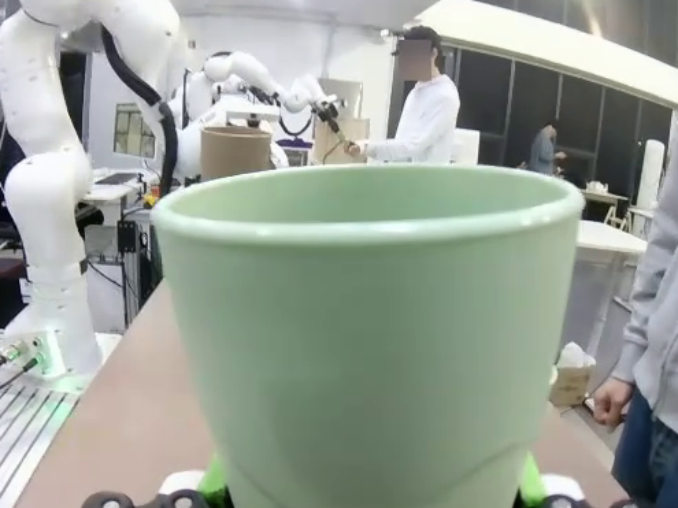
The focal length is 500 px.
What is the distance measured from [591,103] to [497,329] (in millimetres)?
7434

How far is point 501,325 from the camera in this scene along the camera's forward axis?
0.063 m

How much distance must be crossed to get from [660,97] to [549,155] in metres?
2.146

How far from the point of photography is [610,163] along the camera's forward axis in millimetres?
6423

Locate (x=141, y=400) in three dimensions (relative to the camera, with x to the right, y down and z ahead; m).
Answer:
(-0.235, 0.172, 0.534)

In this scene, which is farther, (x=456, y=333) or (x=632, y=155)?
(x=632, y=155)

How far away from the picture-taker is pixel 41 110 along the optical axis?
0.668 meters

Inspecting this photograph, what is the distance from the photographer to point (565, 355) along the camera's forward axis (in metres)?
2.247

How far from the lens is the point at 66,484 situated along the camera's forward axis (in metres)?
0.375

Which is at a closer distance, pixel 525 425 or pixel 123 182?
pixel 525 425

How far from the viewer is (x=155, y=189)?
2.463m

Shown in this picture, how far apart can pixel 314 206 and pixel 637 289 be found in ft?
2.651

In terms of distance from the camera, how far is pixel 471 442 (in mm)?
70

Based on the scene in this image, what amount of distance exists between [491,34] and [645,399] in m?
6.069

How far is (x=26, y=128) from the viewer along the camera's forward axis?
0.669 meters

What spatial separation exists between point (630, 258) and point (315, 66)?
501.4 cm

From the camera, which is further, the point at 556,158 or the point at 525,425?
the point at 556,158

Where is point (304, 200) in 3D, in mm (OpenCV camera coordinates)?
(-9, -13, 123)

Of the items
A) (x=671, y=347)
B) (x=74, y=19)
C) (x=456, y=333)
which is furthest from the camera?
(x=74, y=19)

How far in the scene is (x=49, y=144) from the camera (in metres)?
0.709

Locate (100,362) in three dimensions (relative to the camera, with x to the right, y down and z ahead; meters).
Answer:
(-0.453, 0.200, 0.842)

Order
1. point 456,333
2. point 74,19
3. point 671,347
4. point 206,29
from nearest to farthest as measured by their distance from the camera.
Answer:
1. point 456,333
2. point 671,347
3. point 74,19
4. point 206,29

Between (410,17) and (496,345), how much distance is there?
19.912 ft
